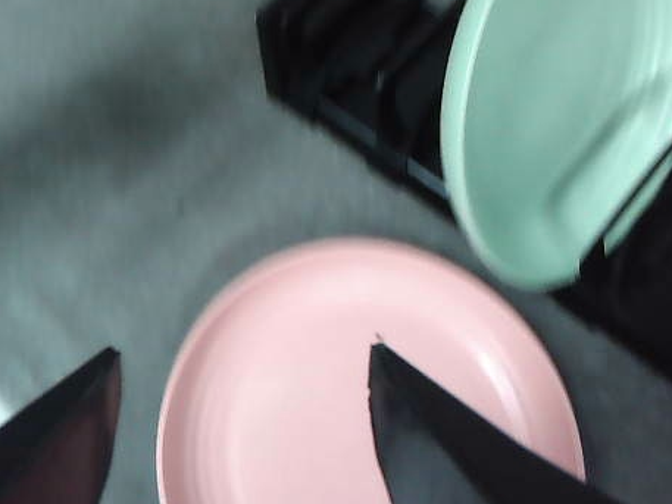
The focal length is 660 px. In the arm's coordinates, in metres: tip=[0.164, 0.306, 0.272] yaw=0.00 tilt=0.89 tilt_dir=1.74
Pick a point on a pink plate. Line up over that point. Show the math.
Pink plate: pixel (265, 450)
Spot straight below the gripper: (337, 500)
Error right in the image ≈ -0.036 m
Error up in the image ≈ 0.025 m
Image right, in the arm's axes = (cos(yaw), sin(yaw)) = (cos(0.00), sin(0.00)) = (1.000, 0.000)
Image up, in the arm's axes = (-sin(yaw), cos(yaw)) = (0.000, 1.000)
Move = error right × image right + error up × image up = -0.036 × (1.000, 0.000) + 0.025 × (0.000, 1.000) = (-0.036, 0.025) m
Goal = tip + move = (0.164, 0.306) + (-0.036, 0.025) = (0.128, 0.331) m
Length of the move = √((-0.036)² + 0.025²) = 0.044 m
Already lined up (within 0.02 m)? 0.044 ≥ 0.02, so no
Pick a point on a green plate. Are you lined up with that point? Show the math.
Green plate: pixel (575, 63)
Spot straight below the gripper: (337, 500)
Error right in the image ≈ 0.135 m
Error up in the image ≈ 0.193 m
Image right, in the arm's axes = (cos(yaw), sin(yaw)) = (cos(0.00), sin(0.00)) = (1.000, 0.000)
Image up, in the arm's axes = (-sin(yaw), cos(yaw)) = (0.000, 1.000)
Move = error right × image right + error up × image up = 0.135 × (1.000, 0.000) + 0.193 × (0.000, 1.000) = (0.135, 0.193) m
Goal = tip + move = (0.164, 0.306) + (0.135, 0.193) = (0.299, 0.499) m
Length of the move = √(0.135² + 0.193²) = 0.236 m
Lined up (within 0.02 m)? 0.236 ≥ 0.02, so no
